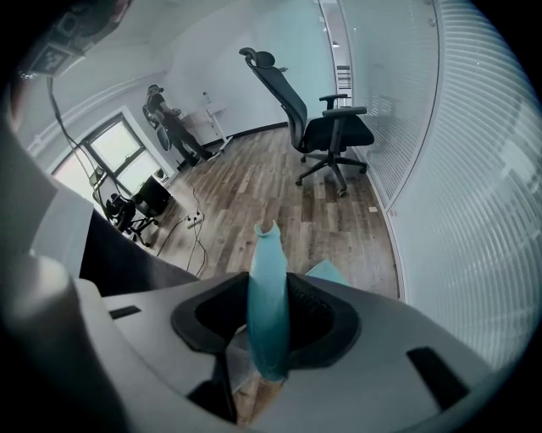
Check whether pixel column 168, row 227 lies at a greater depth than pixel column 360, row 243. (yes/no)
Yes
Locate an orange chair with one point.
I can't tell, because I don't see any orange chair.
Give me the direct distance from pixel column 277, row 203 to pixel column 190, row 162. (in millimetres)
2344 mm
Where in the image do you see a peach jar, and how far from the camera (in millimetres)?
I don't see a peach jar.
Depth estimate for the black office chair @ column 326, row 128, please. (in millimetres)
815 mm
